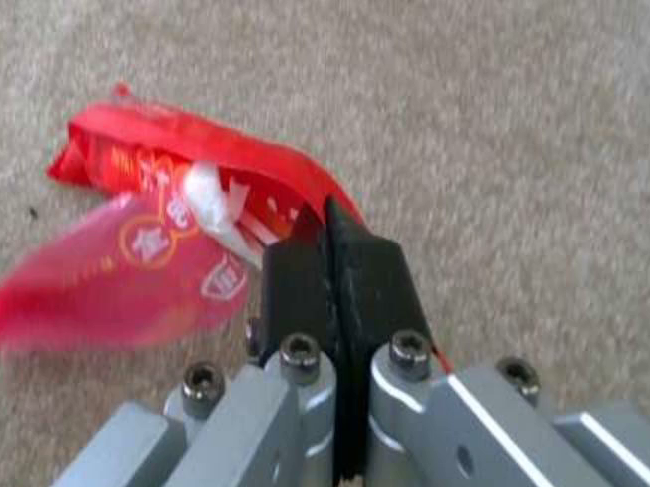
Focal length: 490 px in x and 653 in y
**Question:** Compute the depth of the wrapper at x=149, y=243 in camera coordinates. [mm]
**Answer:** ~171 millimetres

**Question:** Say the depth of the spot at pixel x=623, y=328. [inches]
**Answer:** ~9.1 inches

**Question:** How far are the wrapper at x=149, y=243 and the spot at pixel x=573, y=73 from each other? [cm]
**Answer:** ~26.8 centimetres

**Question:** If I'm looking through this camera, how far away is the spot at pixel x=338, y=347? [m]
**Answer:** ~0.102 metres

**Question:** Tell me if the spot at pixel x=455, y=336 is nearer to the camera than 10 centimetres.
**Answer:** no

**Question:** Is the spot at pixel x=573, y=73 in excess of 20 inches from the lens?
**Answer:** no

